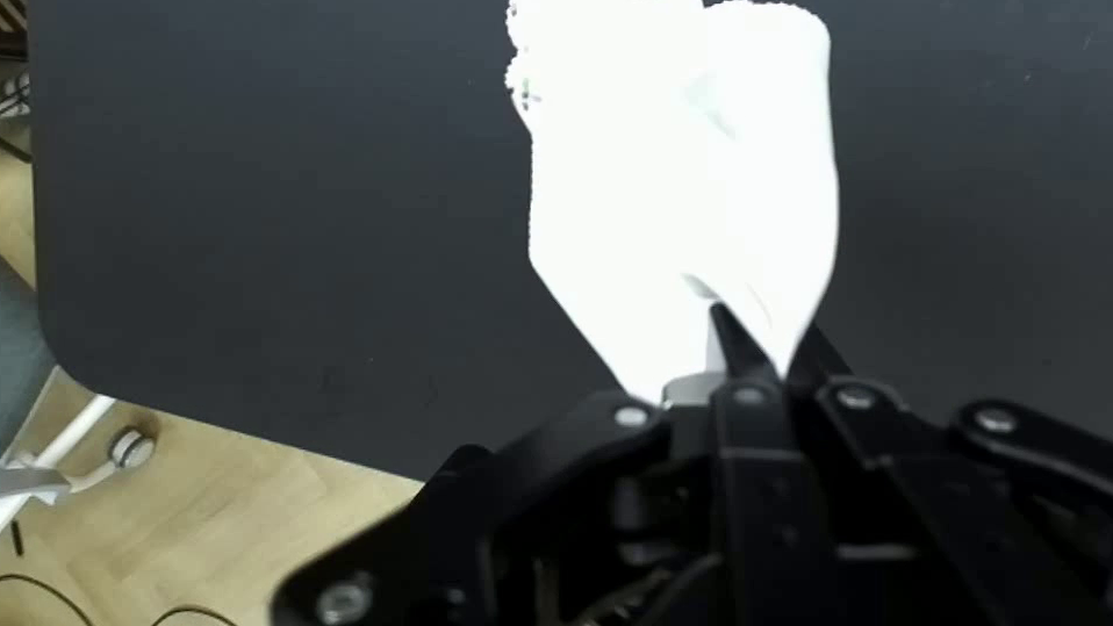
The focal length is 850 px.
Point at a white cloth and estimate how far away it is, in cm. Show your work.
Position in the image: (670, 87)
Endpoints: (532, 156), (831, 139)
Size in pixels = sqrt((831 - 532)**2 + (156 - 139)**2) = 299 px
True size ~ 6.2 cm
Depth = focal length * true size / size in pixels = 850 * 6.2 / 299 = 17.6 cm
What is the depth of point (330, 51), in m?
0.500
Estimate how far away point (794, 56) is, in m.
0.173
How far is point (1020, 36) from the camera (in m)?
0.414
